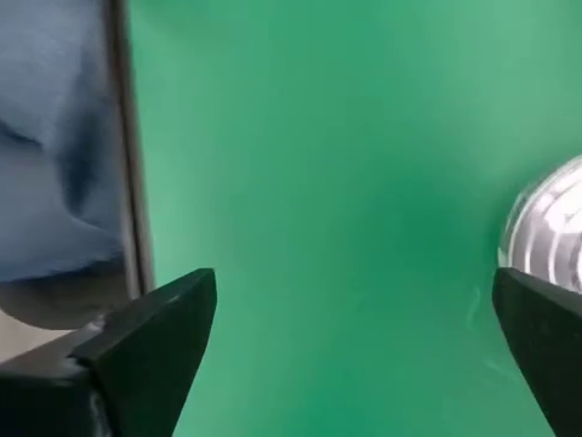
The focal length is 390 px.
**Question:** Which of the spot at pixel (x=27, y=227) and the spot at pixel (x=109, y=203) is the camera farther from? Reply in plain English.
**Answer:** Between the spot at pixel (x=27, y=227) and the spot at pixel (x=109, y=203), the greater distance from the camera belongs to the spot at pixel (x=27, y=227).

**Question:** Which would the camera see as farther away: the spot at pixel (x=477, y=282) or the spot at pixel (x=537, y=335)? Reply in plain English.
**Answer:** As for the spot at pixel (x=477, y=282) and the spot at pixel (x=537, y=335), the farther away is the spot at pixel (x=477, y=282).

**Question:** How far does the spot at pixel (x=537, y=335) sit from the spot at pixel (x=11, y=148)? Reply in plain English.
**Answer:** In the real scene, the spot at pixel (x=11, y=148) and the spot at pixel (x=537, y=335) are separated by 44.7 centimeters, point to point.

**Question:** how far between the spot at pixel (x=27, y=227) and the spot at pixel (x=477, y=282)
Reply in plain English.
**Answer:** The segment joining the spot at pixel (x=27, y=227) and the spot at pixel (x=477, y=282) has a length of 40.2 centimeters.

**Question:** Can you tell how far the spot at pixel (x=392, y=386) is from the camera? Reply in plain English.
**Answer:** The camera is separated from the spot at pixel (x=392, y=386) by 18.8 centimeters.

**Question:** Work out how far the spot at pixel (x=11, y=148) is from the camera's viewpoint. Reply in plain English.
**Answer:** The spot at pixel (x=11, y=148) lies at roughly 38.8 centimeters from the camera.

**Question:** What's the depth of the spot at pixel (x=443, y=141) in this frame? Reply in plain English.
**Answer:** The z-distance from the camera to the spot at pixel (x=443, y=141) is 17.0 centimeters.

